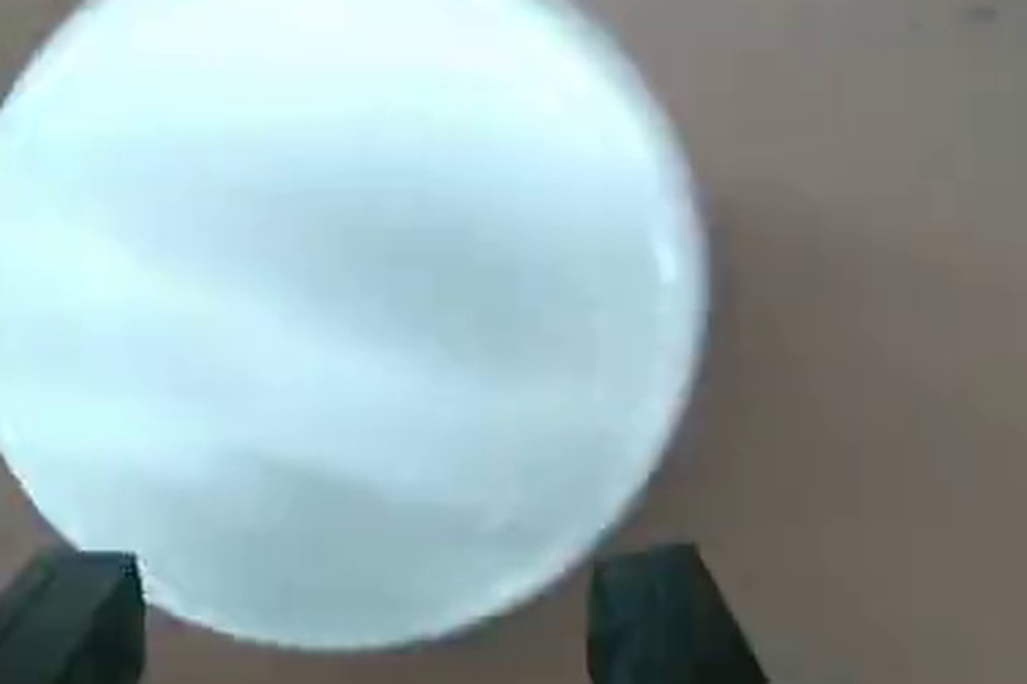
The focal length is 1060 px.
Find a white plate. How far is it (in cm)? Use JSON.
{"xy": [336, 265], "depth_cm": 23.5}
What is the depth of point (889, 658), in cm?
27.4
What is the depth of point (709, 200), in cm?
25.4
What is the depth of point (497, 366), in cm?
23.7
